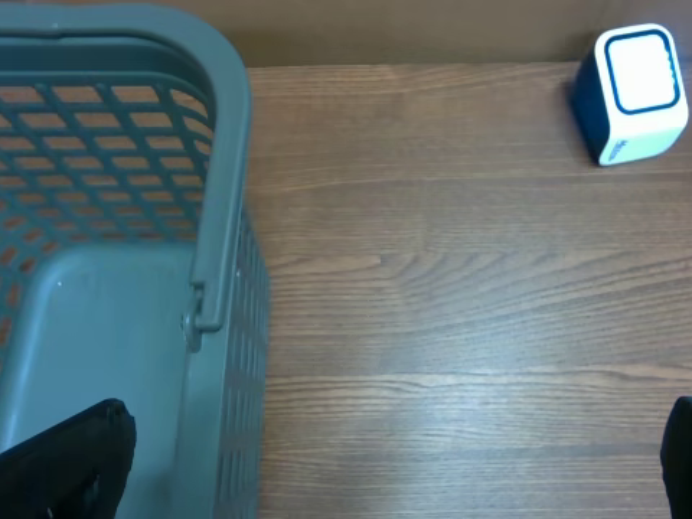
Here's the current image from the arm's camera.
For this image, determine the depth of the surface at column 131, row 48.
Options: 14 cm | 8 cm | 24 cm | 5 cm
24 cm

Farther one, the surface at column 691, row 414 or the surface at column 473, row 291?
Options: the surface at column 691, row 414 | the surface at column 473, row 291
the surface at column 473, row 291

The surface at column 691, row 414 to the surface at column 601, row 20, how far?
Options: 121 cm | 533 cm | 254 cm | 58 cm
58 cm

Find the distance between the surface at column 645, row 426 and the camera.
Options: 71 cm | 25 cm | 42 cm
42 cm

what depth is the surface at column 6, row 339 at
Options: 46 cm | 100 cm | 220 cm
46 cm

